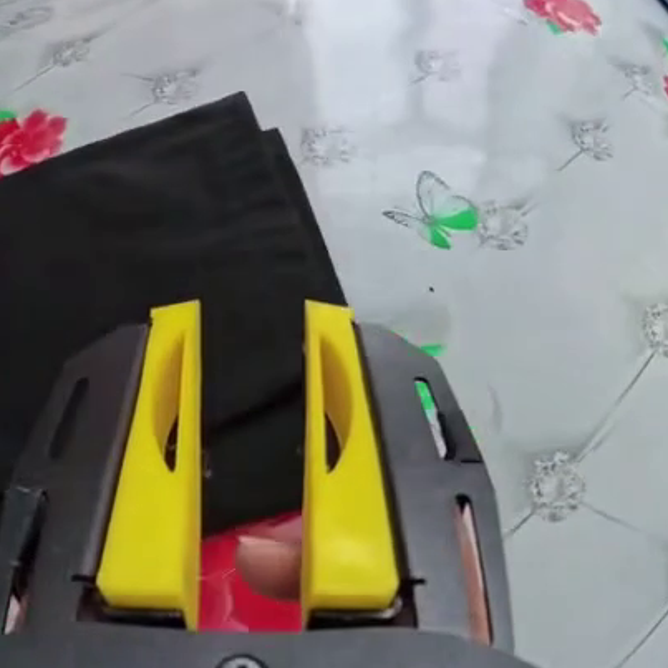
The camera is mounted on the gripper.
* **depth reading for the spot at (x=466, y=271):** 9.7 inches.
* **depth reading for the spot at (x=169, y=242):** 9.4 inches.
* **depth reading for the spot at (x=405, y=529):** 2.8 inches.
* **depth reading for the spot at (x=25, y=80):** 11.2 inches.
* **depth reading for the spot at (x=615, y=542):** 8.2 inches.
* **depth reading for the spot at (x=7, y=120):** 10.7 inches.
